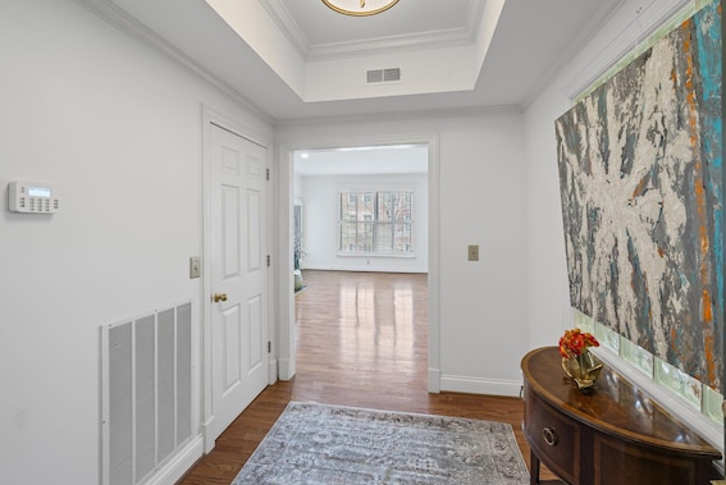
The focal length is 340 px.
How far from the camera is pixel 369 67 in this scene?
2431 millimetres

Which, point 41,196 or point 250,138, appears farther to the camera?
point 250,138

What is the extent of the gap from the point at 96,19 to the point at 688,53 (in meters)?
2.11

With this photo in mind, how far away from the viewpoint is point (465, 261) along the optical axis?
2.81 metres

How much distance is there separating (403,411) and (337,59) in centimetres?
270

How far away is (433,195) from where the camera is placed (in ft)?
9.28

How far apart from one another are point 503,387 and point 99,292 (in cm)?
282

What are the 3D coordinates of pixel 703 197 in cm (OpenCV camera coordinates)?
(91, -12, 89)

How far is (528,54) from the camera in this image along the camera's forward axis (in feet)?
6.13

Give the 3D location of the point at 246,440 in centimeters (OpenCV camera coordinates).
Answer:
(-77, 130, 224)

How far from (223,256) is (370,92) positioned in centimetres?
158

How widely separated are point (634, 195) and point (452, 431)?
1874 mm

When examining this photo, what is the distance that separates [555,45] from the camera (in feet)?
5.81

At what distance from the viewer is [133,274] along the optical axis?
1.61 m

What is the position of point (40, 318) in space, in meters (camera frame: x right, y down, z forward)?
(-1.16, 0.27, 1.21)

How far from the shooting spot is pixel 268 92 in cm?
235

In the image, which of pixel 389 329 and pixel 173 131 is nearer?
pixel 173 131

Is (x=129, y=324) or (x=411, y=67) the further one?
(x=411, y=67)

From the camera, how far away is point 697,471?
35.5 inches

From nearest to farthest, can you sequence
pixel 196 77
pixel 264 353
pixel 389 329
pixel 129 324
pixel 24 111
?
pixel 24 111 < pixel 129 324 < pixel 196 77 < pixel 264 353 < pixel 389 329

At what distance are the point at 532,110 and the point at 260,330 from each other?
9.01ft

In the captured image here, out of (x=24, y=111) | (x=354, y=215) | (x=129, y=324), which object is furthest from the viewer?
(x=354, y=215)

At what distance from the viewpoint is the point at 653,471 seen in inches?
36.9
